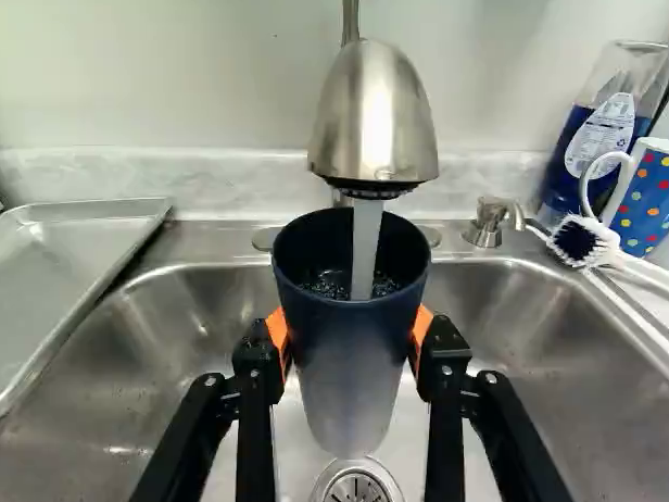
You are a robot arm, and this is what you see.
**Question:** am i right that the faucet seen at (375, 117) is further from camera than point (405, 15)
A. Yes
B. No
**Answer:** B. No

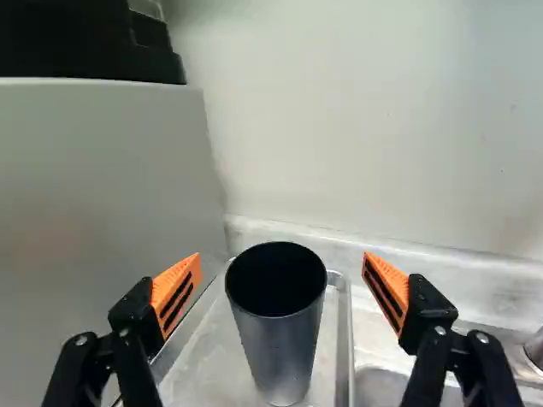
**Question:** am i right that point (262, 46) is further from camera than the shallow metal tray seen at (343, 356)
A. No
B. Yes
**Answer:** B. Yes

